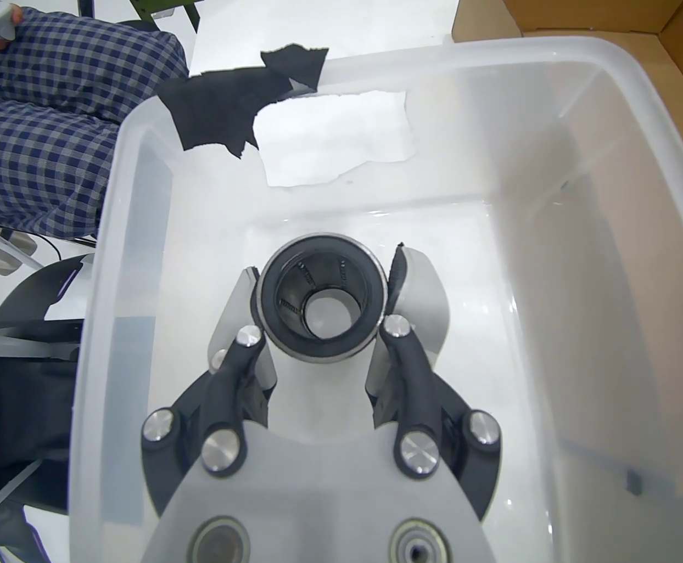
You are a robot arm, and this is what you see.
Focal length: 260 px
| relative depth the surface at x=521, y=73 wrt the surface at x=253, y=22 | -15.0 cm. |
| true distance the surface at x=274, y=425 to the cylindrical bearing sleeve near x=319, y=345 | 9.0 cm. |
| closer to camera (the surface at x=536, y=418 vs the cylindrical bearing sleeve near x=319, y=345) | The cylindrical bearing sleeve near x=319, y=345. |
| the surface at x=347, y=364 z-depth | 16.2 cm. |
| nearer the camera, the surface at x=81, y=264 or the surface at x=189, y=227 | The surface at x=189, y=227. |
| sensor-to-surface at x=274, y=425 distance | 15.7 cm. |
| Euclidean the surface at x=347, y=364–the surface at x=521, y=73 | 16.1 cm. |
